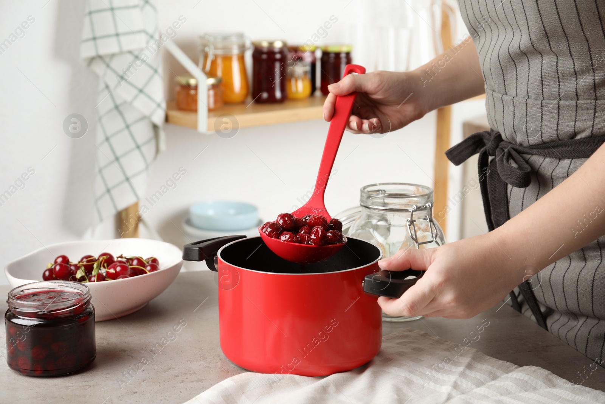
<question>What would a ruler say the pile of cherries at <98, 268> is, lengthwise? Tell me briefly.</question>
<answer>Estimated 6.0 inches.</answer>
<question>5 inches wide hole, the honey jar at <225, 63> pass or not
Reply YES or NO.</question>
<answer>YES</answer>
<question>Which one's nearer, the red saucepan at <299, 304> or the pile of cherries at <98, 268>? Answer in a sentence.</question>
<answer>It's the red saucepan.</answer>
<question>How far is the honey jar at <225, 63> from the pile of cherries at <98, 268>? Tell me briefly.</question>
<answer>Around 35.2 inches.</answer>
<question>Sanity check: how long is the honey jar at <225, 63> really? Answer in a sentence.</question>
<answer>It's about 6.4 inches long.</answer>
<question>Compute the real length of the white ceramic bowl at <108, 289>. Tell me briefly.</question>
<answer>Estimated 8.9 inches.</answer>
<question>How far off is the honey jar at <225, 63> from whoever took this picture? Tell me briefly.</question>
<answer>Maybe 76.2 inches.</answer>
